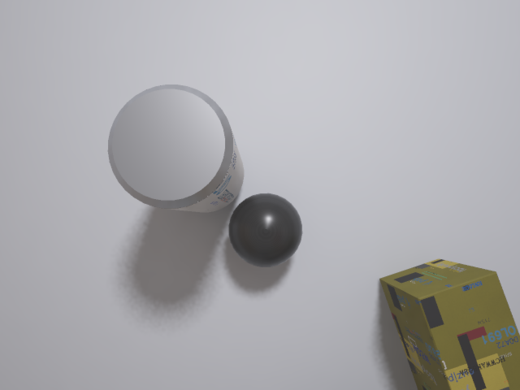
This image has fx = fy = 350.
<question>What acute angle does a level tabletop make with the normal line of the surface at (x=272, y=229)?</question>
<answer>81 degrees</answer>
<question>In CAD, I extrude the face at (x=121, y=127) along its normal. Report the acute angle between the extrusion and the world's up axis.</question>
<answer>1 degree</answer>
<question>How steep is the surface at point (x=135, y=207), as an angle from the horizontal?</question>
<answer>0 degrees</answer>
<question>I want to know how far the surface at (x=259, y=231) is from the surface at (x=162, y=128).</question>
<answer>0.099 meters</answer>
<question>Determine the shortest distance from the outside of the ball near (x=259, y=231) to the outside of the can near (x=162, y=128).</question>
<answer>0.008 meters</answer>
